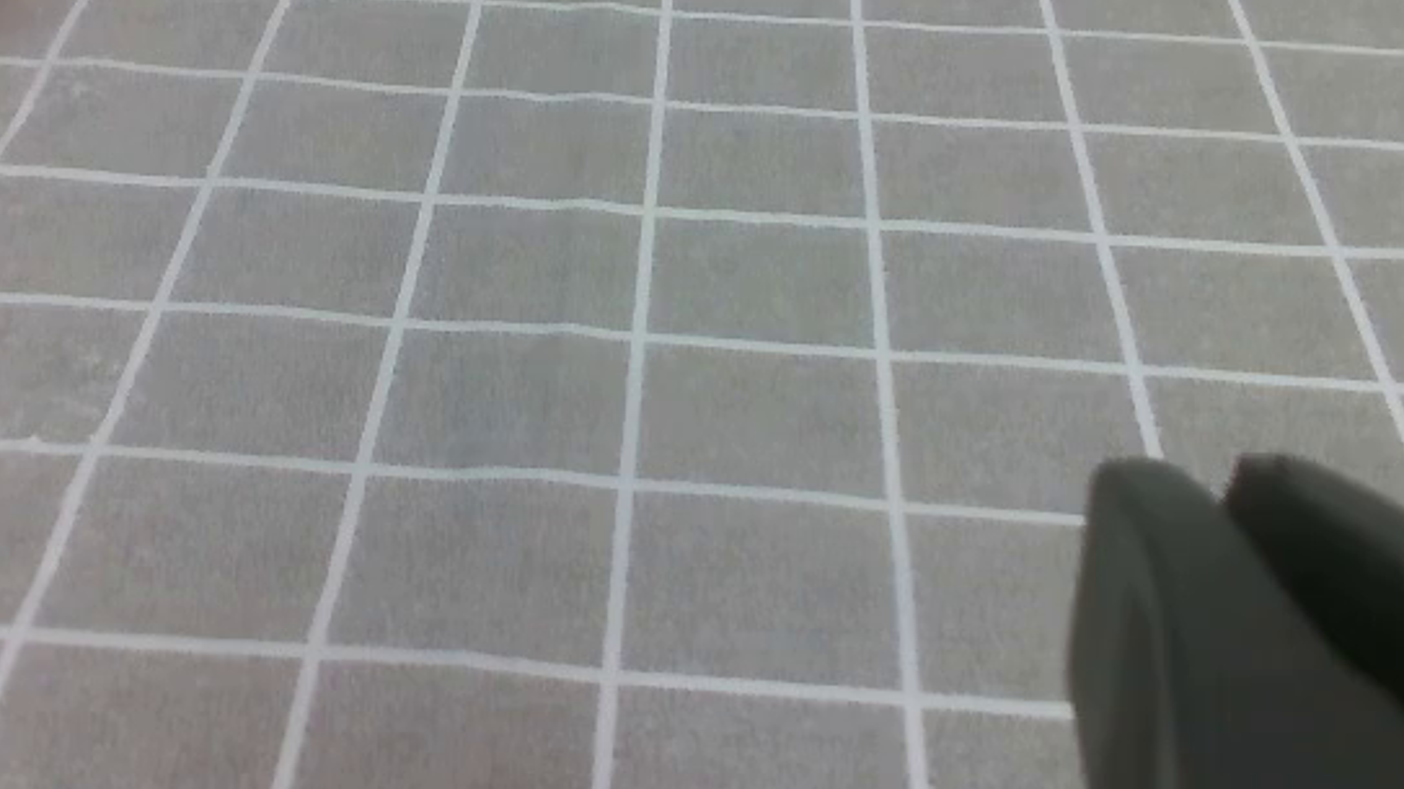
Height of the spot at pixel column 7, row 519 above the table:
0.0 cm.
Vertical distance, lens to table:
21.6 cm.
